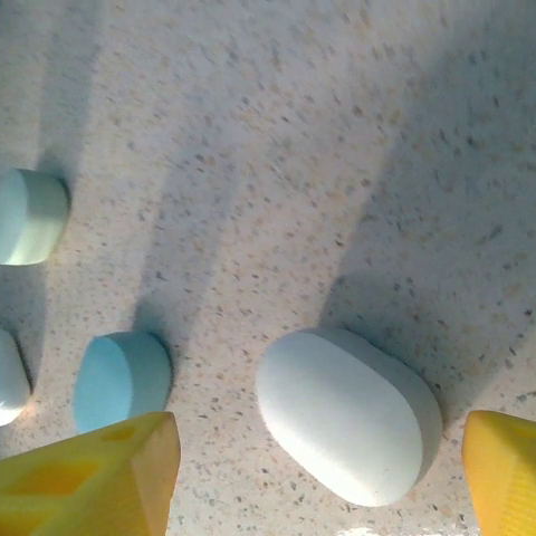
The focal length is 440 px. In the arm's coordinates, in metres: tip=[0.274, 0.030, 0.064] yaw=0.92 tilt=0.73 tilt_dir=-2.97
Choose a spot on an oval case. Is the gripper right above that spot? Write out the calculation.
Oval case: pixel (348, 413)
Going straight down, the gripper lands at: (381, 400)
Error right in the image: about -0.009 m
Error up in the image: about -0.004 m
Image right, in the arm's axes = (cos(yaw), sin(yaw)) = (cos(0.92), sin(0.92)) = (0.606, 0.796)
Image up, in the arm's axes = (-sin(yaw), cos(yaw)) = (-0.796, 0.606)
Move = error right * image right + error up * image up = -0.009 * (0.606, 0.796) + (-0.004) * (-0.796, 0.606) = (-0.002, -0.010) m
Goal = tip + move = (0.274, 0.030) + (-0.002, -0.010) = (0.272, 0.020) m
Distance to move = sqrt((-0.002)^2 + (-0.010)^2) = 0.010 m
Lined up (within 0.02 m)? 0.010 < 0.02, so yes
